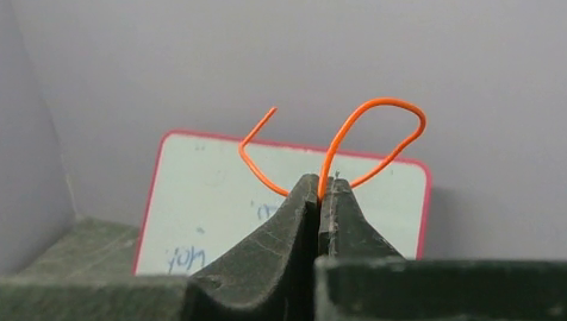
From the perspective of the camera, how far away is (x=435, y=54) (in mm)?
646

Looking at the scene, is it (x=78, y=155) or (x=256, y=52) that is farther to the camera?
(x=78, y=155)

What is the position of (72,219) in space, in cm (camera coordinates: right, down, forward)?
(-41.8, 11.5, 109.9)

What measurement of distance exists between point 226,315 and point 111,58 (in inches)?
35.13

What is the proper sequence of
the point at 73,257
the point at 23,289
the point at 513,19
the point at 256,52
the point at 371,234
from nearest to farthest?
1. the point at 23,289
2. the point at 371,234
3. the point at 513,19
4. the point at 256,52
5. the point at 73,257

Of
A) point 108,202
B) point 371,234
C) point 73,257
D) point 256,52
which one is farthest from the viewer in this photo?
point 108,202

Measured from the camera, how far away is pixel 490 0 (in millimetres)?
584

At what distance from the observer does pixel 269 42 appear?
2.419 ft

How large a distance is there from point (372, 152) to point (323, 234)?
0.673m

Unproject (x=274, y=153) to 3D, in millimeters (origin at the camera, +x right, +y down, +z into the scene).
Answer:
(-11, -10, 745)

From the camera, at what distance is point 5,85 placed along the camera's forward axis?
2.989ft

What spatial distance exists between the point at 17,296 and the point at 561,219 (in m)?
0.771

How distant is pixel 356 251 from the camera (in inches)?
3.45

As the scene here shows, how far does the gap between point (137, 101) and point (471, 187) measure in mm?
560

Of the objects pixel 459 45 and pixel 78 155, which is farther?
pixel 78 155

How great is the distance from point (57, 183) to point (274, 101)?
20.22 inches

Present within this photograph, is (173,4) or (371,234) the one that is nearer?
(371,234)

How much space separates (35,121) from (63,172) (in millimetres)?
128

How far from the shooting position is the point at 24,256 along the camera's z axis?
100.6 centimetres

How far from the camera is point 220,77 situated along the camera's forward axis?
2.635 feet

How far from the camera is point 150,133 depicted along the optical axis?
0.923 meters

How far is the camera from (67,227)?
3.585ft

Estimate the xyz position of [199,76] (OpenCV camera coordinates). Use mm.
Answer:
(-128, -132, 820)
